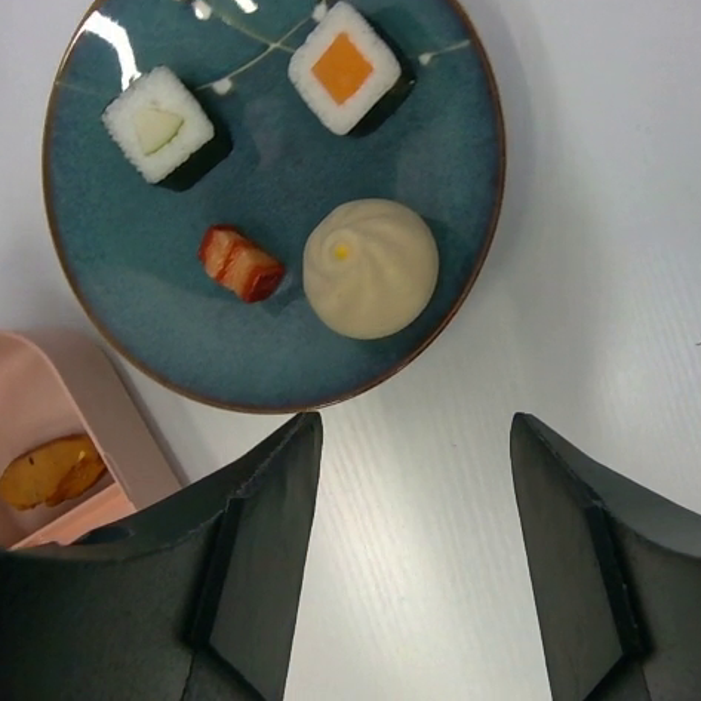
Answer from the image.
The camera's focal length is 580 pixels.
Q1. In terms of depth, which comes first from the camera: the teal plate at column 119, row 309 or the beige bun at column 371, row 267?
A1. That would be the beige bun.

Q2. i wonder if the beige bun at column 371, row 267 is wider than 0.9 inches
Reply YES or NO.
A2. YES

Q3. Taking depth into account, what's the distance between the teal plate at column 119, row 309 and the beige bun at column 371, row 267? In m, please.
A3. Roughly 0.134 metres.

